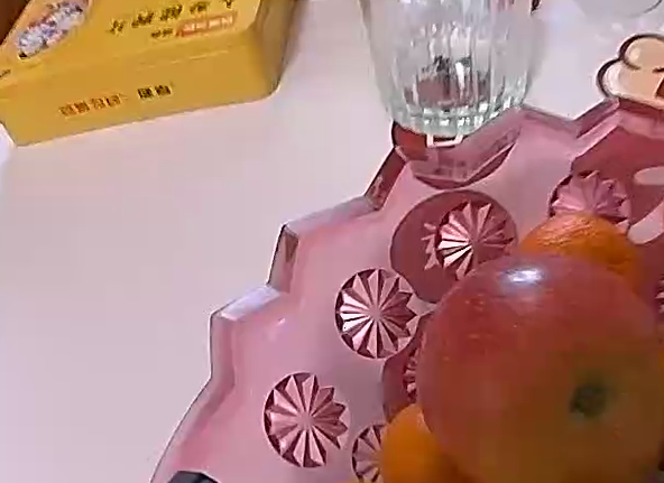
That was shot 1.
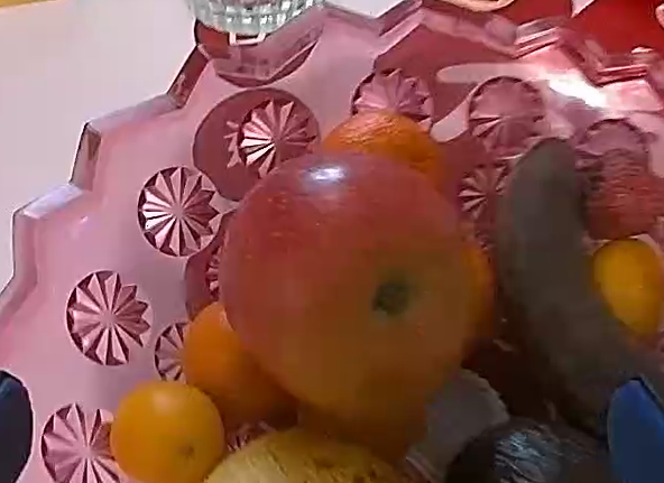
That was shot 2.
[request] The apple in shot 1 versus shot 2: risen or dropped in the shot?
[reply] dropped
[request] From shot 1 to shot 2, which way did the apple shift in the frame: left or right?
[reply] left
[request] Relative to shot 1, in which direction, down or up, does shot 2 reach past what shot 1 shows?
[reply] down
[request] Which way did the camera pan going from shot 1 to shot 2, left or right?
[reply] right
